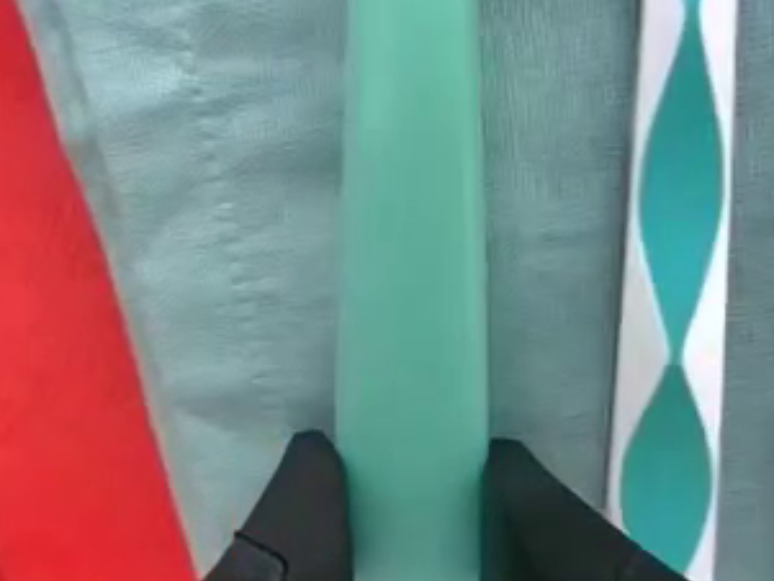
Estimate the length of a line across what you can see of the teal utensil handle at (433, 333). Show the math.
True size: about 1.7 cm
Opposite edges: (337, 337), (486, 332)
Apparent size = sqrt((486 - 337)^2 + (337 - 332)^2) = 149 px
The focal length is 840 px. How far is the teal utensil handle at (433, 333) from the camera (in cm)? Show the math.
Depth = focal length * true size / apparent size = 840 * 1.7 / 149 = 9.6 cm
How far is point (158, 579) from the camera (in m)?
0.135
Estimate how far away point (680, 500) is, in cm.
10.8
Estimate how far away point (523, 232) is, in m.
0.102
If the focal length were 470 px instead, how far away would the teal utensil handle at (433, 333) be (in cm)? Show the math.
Depth = focal length * true size / apparent size = 470 * 1.7 / 149 = 5.4 cm
